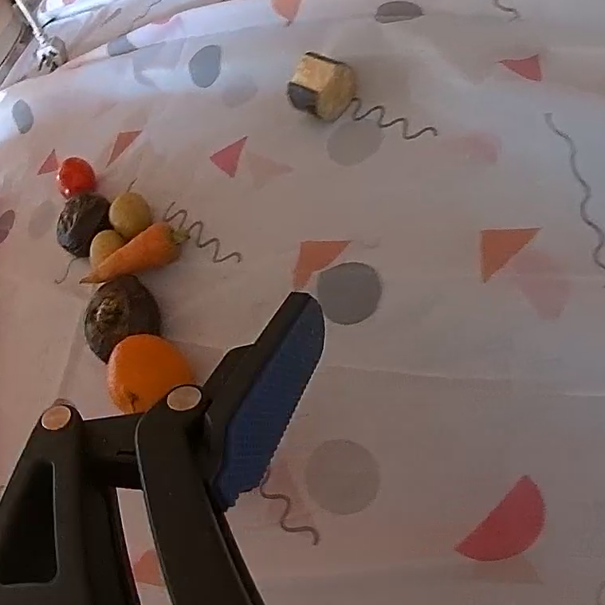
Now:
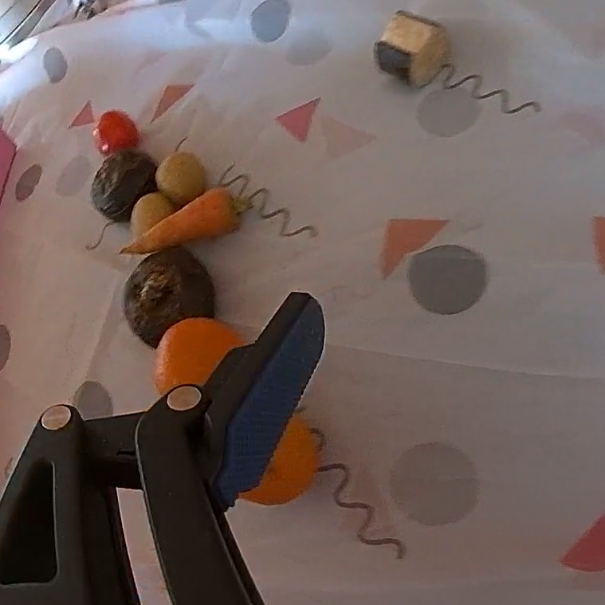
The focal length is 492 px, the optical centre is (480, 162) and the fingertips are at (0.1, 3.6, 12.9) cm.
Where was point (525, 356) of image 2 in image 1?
[416, 360]
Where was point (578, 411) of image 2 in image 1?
[466, 409]
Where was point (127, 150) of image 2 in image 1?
[85, 193]
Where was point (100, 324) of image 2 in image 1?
[68, 347]
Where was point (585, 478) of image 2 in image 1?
[476, 472]
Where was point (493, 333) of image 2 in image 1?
[388, 340]
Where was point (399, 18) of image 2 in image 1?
[308, 59]
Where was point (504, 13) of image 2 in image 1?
[404, 46]
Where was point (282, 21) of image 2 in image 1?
[216, 67]
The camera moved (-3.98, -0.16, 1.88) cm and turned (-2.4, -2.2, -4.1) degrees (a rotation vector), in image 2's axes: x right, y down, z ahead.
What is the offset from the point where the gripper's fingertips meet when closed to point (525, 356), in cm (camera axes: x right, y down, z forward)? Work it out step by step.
Same point in image 1: (416, 360)
Lens distortion: too large to triangulate
Depth ≈ 16.9 cm
Right of the camera ≈ 1.7 cm
Down from the camera ≈ 7.1 cm
From the fingertips = (right, down, depth) − fingertips = (1.7, 7.1, 16.9) − (0.1, 3.6, 12.9) = (1.6, 3.5, 4.0) cm
Between the fingers? no
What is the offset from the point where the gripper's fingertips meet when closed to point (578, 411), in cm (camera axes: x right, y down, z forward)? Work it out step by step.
Same point in image 1: (466, 409)
Lens distortion: too large to triangulate
Depth ≈ 15.6 cm
Right of the camera ≈ 3.5 cm
Down from the camera ≈ 8.8 cm
From the fingertips = (right, down, depth) − fingertips = (3.5, 8.8, 15.6) − (0.1, 3.6, 12.9) = (3.4, 5.2, 2.7) cm
Between the fingers? no
